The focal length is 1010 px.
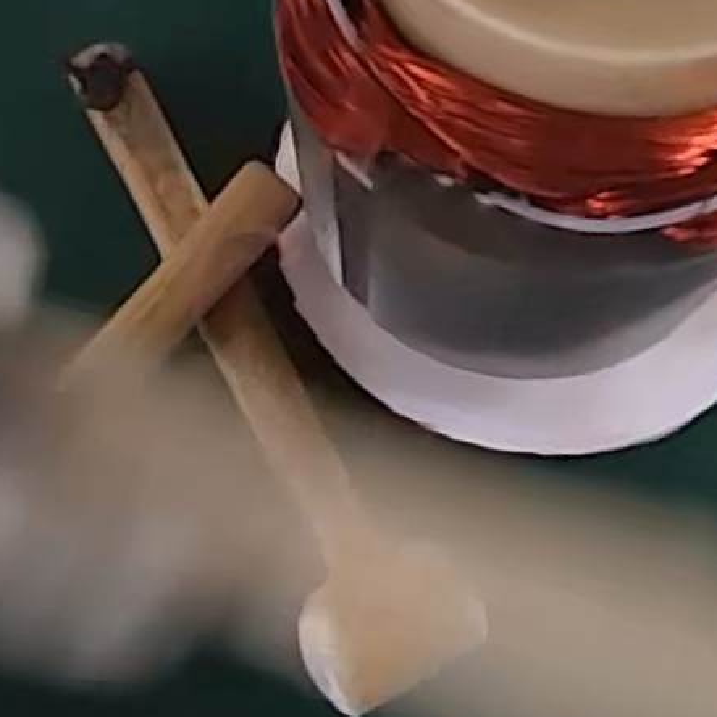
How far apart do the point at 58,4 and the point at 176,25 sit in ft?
0.196

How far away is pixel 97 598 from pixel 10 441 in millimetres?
30

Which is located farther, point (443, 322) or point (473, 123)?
point (443, 322)

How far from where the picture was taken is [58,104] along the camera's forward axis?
1.663ft

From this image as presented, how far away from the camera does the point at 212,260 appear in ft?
1.166

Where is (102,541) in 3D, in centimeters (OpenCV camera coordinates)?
(-4.2, 3.0, 16.6)

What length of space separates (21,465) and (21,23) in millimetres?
384

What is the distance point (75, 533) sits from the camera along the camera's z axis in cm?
16.5

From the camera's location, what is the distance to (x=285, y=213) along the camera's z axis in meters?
0.362

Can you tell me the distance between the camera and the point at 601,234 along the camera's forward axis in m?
0.243

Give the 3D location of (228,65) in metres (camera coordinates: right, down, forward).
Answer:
(-0.069, -0.156, 0.539)

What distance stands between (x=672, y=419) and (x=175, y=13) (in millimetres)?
332

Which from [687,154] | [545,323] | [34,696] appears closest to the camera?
[687,154]

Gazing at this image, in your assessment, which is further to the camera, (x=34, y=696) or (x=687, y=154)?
(x=34, y=696)

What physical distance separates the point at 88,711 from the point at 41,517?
0.215 m

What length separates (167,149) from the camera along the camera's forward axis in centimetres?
39.2

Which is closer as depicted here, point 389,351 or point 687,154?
point 687,154

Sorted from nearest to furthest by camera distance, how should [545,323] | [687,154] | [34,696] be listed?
[687,154]
[545,323]
[34,696]

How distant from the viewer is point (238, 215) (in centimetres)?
35.9

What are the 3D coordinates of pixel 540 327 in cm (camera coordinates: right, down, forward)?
(5.6, -1.0, 30.7)

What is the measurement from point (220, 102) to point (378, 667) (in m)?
0.333

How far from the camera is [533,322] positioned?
1.002 feet

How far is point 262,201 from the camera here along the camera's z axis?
36.1cm
